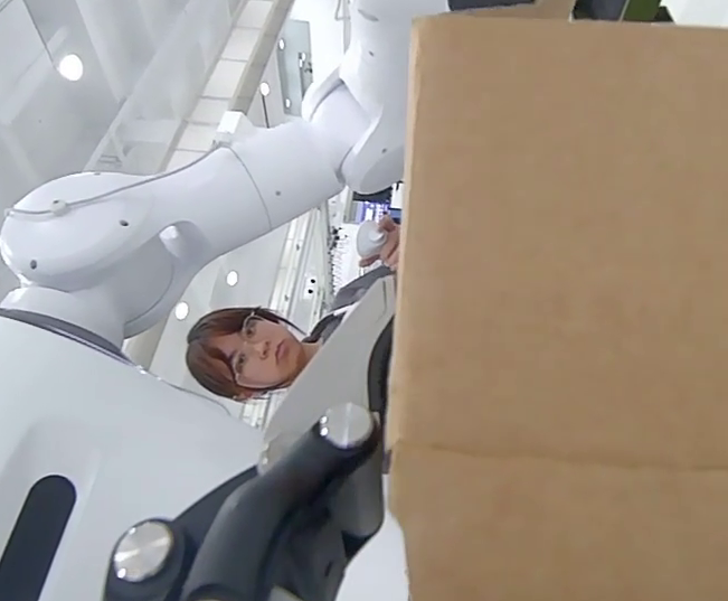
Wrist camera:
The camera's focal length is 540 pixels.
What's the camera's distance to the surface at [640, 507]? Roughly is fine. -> 6 cm.
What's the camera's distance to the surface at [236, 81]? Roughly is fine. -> 595 cm.
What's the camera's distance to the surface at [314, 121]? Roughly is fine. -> 46 cm.
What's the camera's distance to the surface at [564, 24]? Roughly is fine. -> 9 cm.
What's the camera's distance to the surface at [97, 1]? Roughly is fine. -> 494 cm.
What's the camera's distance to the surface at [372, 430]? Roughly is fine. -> 8 cm.
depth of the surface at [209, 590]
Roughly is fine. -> 6 cm.
